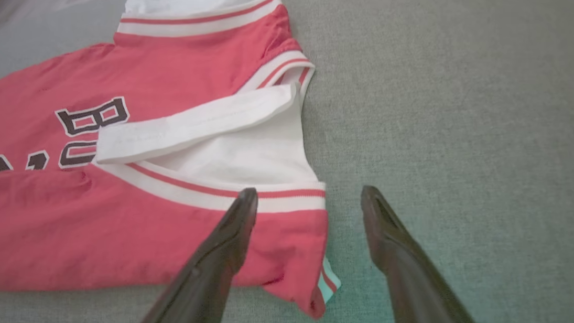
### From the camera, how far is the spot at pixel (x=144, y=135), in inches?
6.7 in

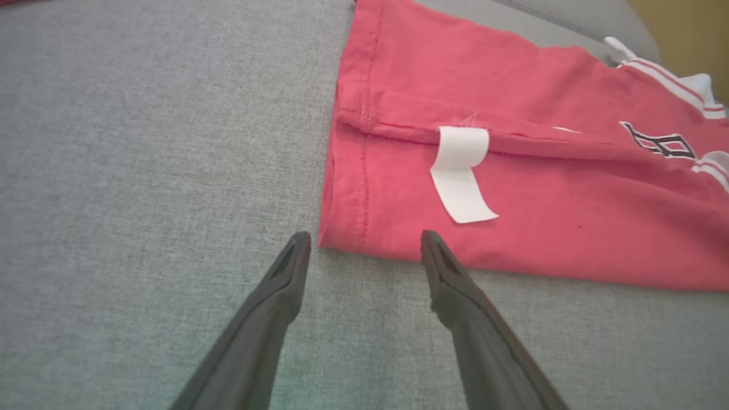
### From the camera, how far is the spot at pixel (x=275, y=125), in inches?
5.5 in

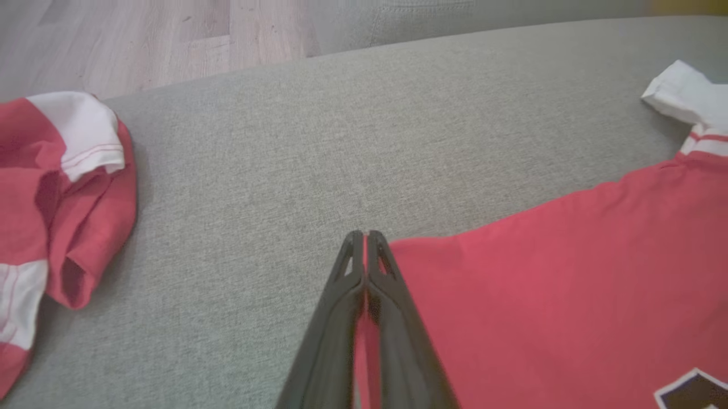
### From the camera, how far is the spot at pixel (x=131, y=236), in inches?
6.4 in

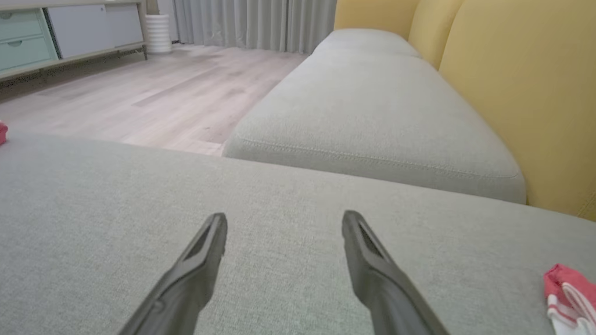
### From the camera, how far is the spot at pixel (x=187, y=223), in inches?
9.5 in

